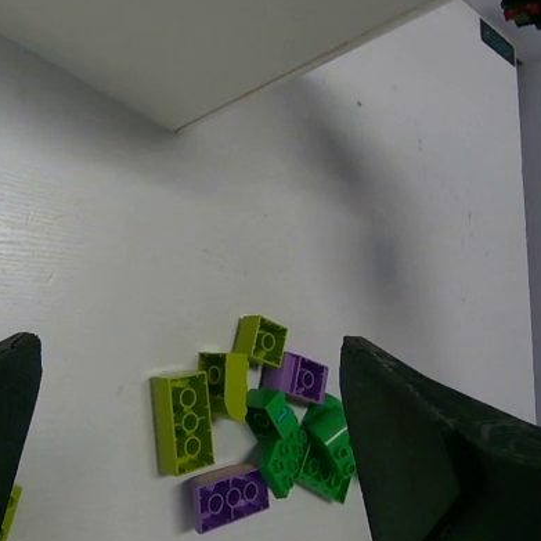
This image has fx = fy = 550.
Operator: Ranking the objects by how close they appear to the image's bottom edge, closest first, does the yellow-green lego at pixel <181, 406> rank above the purple lego at pixel <231, 494>?
Robot: no
Operator: With the gripper at the image centre, which of its sides is less likely to bump the yellow-green lego at pixel <181, 406>, left or right?
Robot: right
Operator: Which way does the yellow-green lego at pixel <181, 406> travel if it's shoved outward, away from the photo's middle, left or right?
Robot: left
